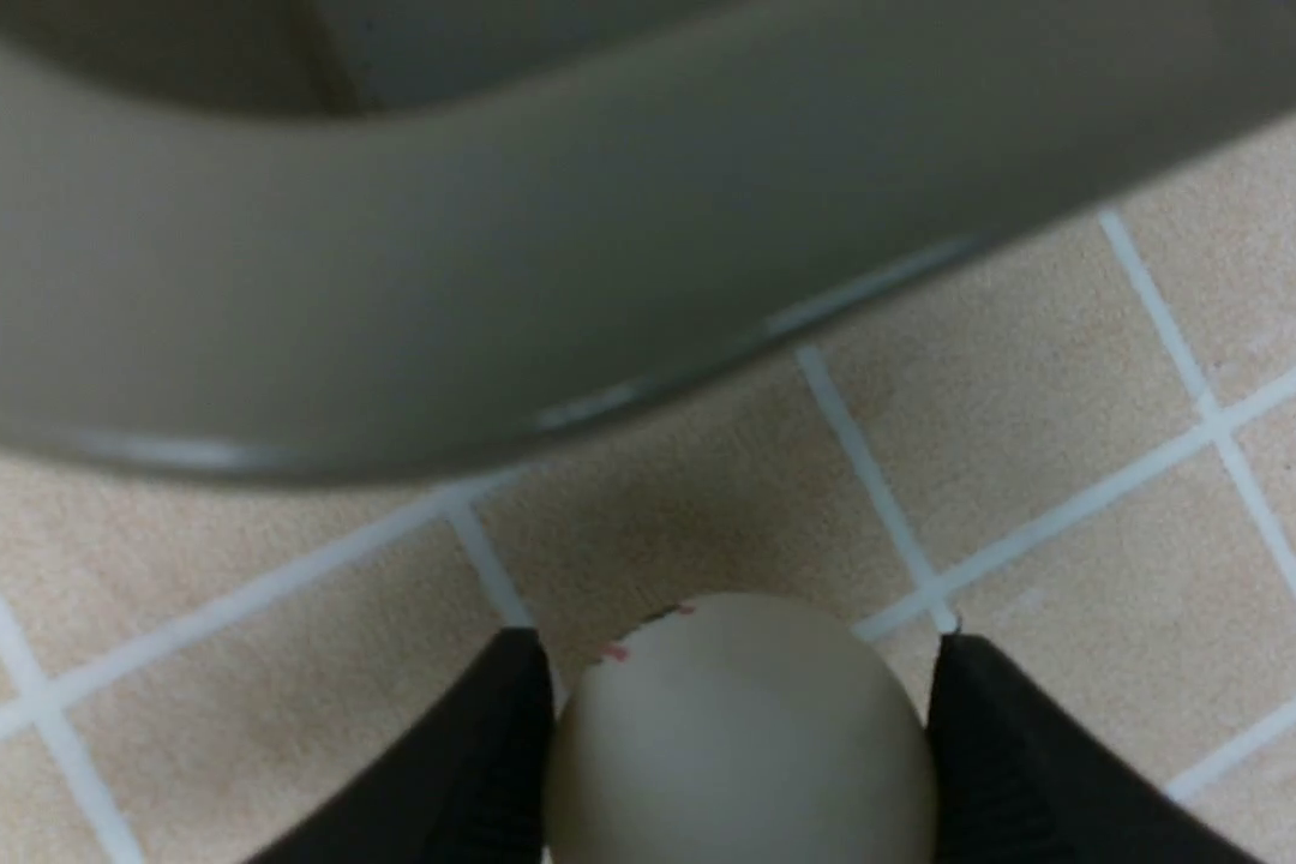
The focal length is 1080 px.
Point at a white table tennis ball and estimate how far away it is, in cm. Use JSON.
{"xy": [742, 757], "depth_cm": 9.7}
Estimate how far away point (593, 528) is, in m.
0.132
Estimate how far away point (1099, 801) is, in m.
0.082
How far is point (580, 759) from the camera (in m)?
0.102
